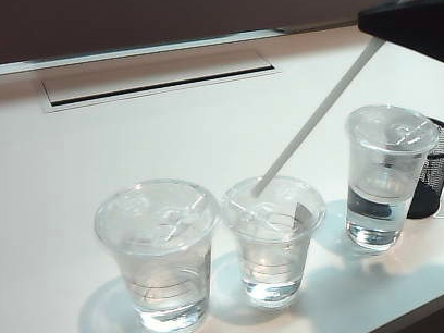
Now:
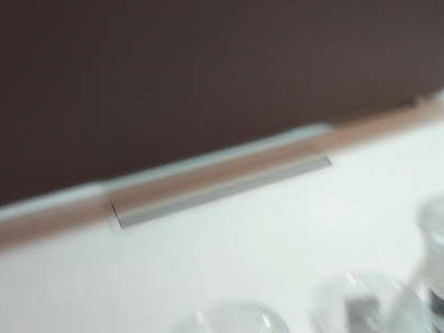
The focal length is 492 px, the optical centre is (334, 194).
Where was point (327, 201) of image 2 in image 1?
[265, 104]
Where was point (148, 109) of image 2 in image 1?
out of view
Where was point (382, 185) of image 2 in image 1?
[321, 95]
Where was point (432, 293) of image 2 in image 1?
[351, 190]
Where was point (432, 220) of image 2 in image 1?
[360, 127]
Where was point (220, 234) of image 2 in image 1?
[156, 124]
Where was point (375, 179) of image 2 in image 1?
[315, 88]
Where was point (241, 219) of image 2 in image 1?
[178, 112]
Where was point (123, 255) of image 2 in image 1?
[56, 134]
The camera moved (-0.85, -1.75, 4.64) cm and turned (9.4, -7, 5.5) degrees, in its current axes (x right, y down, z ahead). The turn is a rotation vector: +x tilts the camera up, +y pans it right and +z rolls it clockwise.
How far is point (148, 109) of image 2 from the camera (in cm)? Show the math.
In image 1: out of view, so can't triangulate
Depth ~ 84.0 cm
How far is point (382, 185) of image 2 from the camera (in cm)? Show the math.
In image 1: (321, 95)
Lens distortion: small
Without the rotation = (321, 95) rotated by (-9.4, 7, -5.5) degrees = (376, 176)
Shift in y = 176 - 185 = -9 px, too small to triangulate
Depth ~ 83.2 cm
